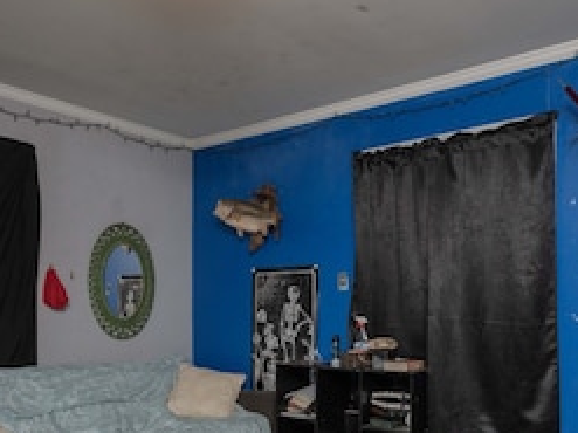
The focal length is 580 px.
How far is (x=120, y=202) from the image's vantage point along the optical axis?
170 inches

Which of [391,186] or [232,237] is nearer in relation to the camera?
[391,186]

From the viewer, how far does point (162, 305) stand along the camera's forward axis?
4.47 metres

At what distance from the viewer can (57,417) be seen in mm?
3284

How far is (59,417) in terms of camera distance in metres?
3.29

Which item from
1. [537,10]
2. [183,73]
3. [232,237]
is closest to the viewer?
[537,10]

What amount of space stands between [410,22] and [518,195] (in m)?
1.02

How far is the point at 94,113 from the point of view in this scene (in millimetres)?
4243

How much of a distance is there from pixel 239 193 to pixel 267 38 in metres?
1.59

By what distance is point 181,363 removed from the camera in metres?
4.08

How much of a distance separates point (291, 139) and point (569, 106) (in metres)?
1.85

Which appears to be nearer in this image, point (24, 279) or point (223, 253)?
point (24, 279)

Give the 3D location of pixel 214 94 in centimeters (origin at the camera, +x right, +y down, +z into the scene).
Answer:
(-45, -71, 387)

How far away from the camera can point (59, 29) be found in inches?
121

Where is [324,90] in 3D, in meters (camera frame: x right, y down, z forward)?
(0.23, -0.73, 3.76)

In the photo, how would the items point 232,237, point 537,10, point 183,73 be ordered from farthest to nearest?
point 232,237 → point 183,73 → point 537,10

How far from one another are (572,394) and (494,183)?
46.8 inches

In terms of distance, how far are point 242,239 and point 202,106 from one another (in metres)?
0.96

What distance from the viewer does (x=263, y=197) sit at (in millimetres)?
4215

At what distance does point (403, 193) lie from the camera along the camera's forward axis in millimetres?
3522

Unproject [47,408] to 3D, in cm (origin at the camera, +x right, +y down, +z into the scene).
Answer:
(-138, 112, 329)

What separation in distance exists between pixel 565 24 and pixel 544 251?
3.51 feet

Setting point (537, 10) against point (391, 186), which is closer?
point (537, 10)
